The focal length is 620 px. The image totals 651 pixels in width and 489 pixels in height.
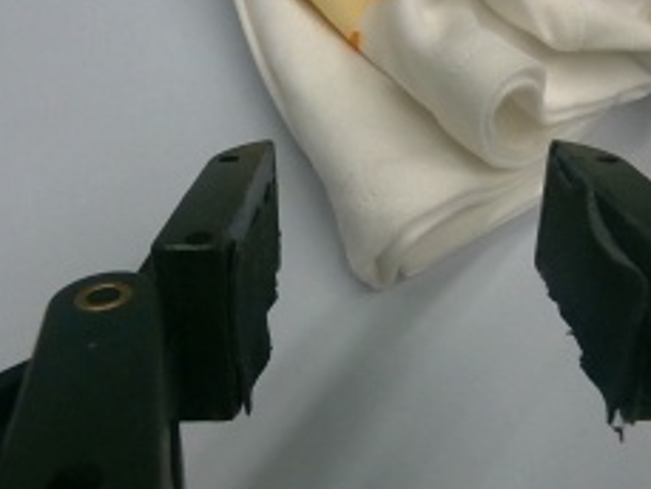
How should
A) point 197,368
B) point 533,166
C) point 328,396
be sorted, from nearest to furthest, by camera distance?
point 197,368 < point 328,396 < point 533,166

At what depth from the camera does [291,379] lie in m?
0.134

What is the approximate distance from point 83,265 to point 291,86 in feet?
0.214

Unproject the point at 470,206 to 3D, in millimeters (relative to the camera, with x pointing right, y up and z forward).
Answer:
(35, 9, 148)

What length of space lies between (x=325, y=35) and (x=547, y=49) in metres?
0.057

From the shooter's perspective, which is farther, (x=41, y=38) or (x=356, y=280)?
(x=41, y=38)

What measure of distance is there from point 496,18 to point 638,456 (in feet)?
0.354

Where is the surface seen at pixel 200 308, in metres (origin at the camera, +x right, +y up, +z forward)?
(-0.015, -0.008, 0.079)

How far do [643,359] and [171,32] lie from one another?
0.150m

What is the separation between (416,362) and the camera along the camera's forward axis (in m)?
0.139

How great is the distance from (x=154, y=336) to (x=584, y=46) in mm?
128

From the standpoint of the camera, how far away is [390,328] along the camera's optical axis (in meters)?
0.142

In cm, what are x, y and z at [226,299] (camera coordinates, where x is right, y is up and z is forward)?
(-1.2, -0.7, 7.8)

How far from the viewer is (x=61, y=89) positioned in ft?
0.533

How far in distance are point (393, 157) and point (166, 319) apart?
0.079 metres

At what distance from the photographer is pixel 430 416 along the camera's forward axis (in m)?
0.134

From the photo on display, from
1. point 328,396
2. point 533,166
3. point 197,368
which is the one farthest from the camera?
point 533,166

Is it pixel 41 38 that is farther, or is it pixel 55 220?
pixel 41 38

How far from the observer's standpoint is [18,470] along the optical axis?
55 millimetres

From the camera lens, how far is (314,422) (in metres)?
0.130

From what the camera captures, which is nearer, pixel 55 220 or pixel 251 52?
pixel 55 220

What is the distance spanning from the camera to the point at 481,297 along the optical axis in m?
0.148

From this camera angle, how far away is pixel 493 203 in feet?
0.505
